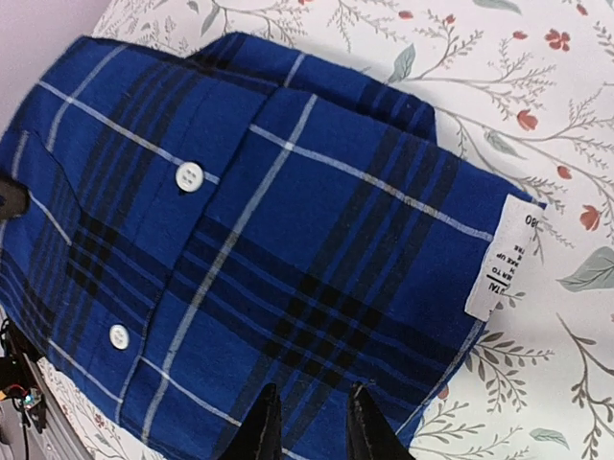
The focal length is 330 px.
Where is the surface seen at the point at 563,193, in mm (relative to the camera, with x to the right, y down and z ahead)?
(117, -16, 118)

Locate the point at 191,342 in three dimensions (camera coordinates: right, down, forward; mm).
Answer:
(-52, 50, 132)

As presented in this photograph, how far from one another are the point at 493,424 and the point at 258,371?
111 millimetres

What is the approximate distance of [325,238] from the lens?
125mm

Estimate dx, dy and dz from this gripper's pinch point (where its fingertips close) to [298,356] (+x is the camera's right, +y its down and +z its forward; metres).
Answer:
(-0.005, -0.001, 0.031)

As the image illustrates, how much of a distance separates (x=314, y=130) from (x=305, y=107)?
0.01m

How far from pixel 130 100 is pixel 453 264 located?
0.528 ft

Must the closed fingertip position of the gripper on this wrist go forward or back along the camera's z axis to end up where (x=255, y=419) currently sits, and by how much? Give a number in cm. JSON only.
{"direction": "back", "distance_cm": 2.2}

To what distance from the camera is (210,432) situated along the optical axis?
133 mm

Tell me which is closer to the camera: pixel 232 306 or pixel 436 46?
pixel 232 306

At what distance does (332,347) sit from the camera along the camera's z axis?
0.12 m

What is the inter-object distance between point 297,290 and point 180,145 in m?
0.08

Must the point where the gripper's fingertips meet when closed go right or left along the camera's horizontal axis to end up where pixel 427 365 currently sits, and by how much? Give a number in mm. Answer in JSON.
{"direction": "right", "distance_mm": 44}

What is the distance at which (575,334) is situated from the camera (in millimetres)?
106

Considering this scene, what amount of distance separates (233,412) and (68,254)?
0.384ft

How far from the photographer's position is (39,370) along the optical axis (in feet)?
1.01

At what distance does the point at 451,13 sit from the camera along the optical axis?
0.15m

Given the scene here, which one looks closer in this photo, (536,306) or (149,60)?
(536,306)

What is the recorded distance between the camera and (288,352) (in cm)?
12.5

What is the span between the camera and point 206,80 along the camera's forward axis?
137 mm

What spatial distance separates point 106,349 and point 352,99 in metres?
0.18

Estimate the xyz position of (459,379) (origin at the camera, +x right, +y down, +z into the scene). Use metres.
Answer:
(0.068, 0.068, 0.127)

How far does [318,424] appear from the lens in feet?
0.40

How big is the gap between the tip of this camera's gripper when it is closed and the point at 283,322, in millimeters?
38
